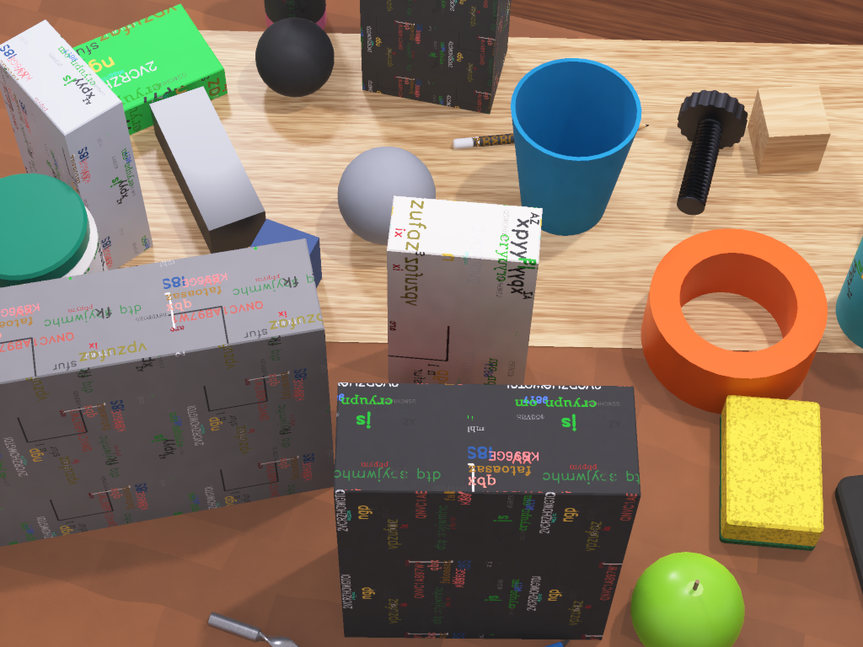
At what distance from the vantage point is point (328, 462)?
1056 mm

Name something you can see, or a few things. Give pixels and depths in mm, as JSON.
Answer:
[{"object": "box", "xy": [483, 508], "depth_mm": 879}]

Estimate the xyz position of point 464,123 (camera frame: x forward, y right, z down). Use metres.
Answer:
(1.240, 0.024, -0.145)

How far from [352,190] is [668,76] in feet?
0.909

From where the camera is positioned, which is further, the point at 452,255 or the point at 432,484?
the point at 452,255

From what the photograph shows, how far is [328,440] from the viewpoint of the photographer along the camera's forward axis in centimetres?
103.1

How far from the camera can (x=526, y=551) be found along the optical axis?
0.924 m

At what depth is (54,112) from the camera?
1.040m

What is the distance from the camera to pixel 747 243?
3.706ft

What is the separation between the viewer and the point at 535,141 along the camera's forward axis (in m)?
1.184

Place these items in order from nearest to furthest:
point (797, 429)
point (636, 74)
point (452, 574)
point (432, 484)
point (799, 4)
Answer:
1. point (432, 484)
2. point (452, 574)
3. point (797, 429)
4. point (636, 74)
5. point (799, 4)

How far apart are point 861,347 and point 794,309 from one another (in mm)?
60

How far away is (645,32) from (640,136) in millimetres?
979

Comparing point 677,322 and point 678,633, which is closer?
point 678,633

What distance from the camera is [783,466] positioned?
106.4 centimetres

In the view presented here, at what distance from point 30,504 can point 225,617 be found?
13.4cm

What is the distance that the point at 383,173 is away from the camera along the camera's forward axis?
1132mm

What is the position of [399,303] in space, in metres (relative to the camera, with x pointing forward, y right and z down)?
(1.023, -0.019, -0.012)
